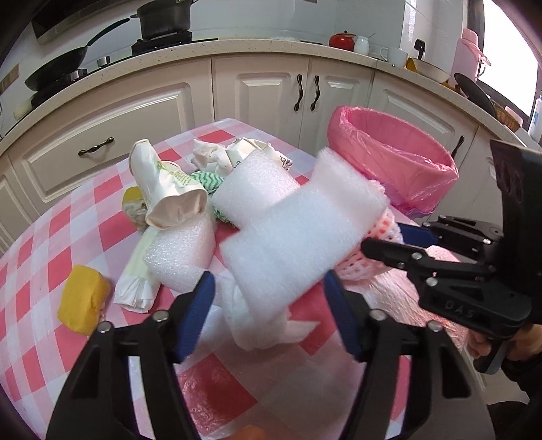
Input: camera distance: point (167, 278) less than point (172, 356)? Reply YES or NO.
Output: NO
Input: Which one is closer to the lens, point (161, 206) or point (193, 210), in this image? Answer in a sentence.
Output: Point (161, 206) is closer.
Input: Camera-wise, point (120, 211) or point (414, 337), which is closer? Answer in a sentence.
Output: The nearer one is point (414, 337).
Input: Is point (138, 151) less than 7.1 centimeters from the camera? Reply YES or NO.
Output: NO
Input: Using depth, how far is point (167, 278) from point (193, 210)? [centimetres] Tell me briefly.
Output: Just about 5.7 centimeters.
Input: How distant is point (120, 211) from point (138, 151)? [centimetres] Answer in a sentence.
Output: I'd say 13.8 centimeters.
